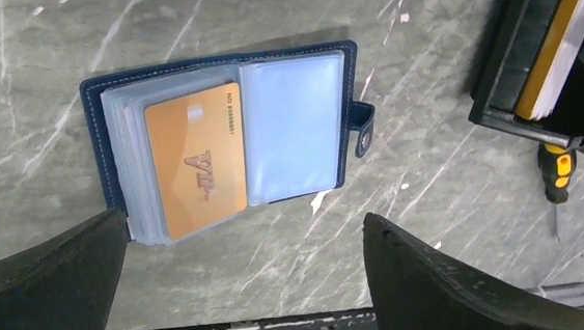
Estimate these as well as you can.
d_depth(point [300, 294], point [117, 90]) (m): 0.167
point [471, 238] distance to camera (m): 0.480
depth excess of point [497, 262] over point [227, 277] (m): 0.210
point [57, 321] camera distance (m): 0.096
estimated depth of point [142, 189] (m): 0.236
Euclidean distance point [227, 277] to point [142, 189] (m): 0.120
